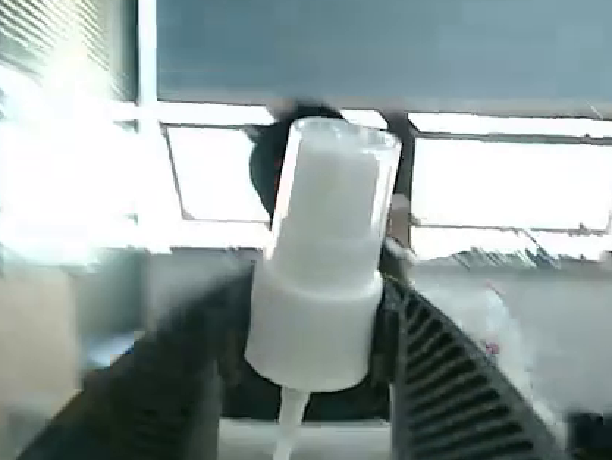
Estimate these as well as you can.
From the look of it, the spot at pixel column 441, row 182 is 1.80 m from the camera.
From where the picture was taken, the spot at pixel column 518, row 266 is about 1.78 m away.
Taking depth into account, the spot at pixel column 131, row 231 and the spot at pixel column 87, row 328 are 0.30 m apart.
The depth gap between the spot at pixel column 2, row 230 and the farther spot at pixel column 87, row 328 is 0.30 m.
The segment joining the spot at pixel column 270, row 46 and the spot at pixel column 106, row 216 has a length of 0.60 m.
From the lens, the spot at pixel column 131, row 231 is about 1.71 m away.
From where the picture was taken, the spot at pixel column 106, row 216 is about 1.59 m away.
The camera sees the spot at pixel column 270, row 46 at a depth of 1.71 m.
